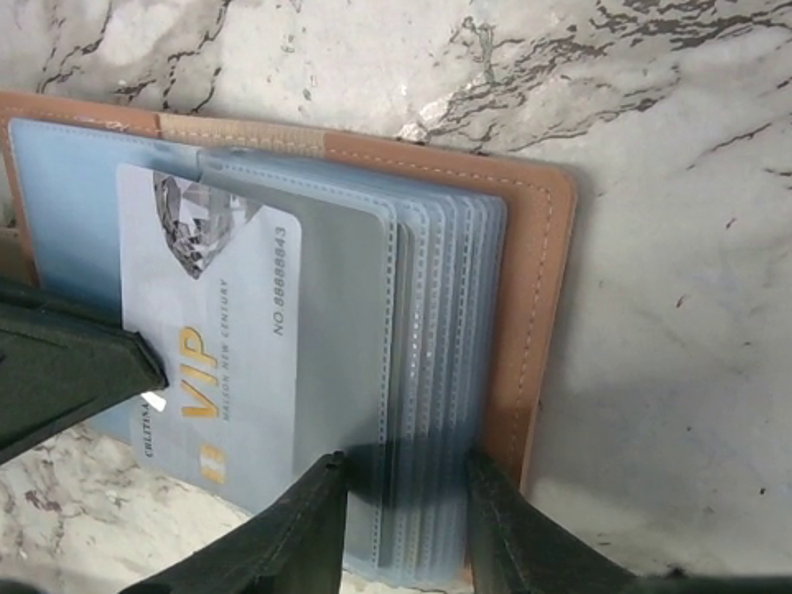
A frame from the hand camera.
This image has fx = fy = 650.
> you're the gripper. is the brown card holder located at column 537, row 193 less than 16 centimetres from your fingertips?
yep
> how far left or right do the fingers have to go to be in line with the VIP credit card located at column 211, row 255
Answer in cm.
4.5 centimetres left
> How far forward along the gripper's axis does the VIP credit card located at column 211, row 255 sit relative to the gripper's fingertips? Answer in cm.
3.5 centimetres
